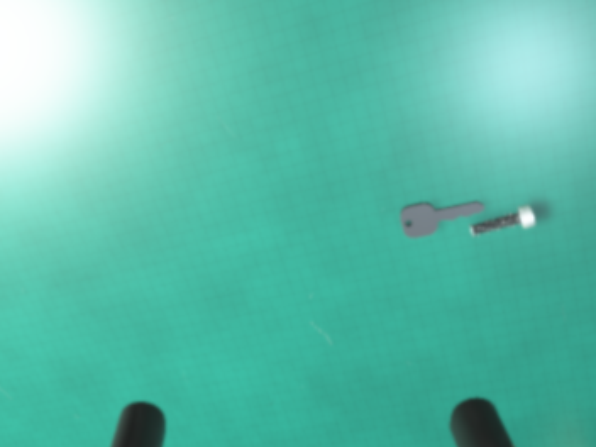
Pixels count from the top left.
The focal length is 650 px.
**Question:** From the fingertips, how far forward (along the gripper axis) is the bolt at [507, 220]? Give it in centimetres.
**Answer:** 19.0 cm.

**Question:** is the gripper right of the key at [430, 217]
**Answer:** No.

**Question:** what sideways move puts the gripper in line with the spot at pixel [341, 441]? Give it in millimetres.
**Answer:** Right by 41 mm.

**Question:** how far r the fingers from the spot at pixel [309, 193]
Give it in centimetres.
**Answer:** 21.8 cm.

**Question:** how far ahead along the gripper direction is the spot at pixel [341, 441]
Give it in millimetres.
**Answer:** 212 mm.

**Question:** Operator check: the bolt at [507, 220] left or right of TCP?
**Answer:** Right.

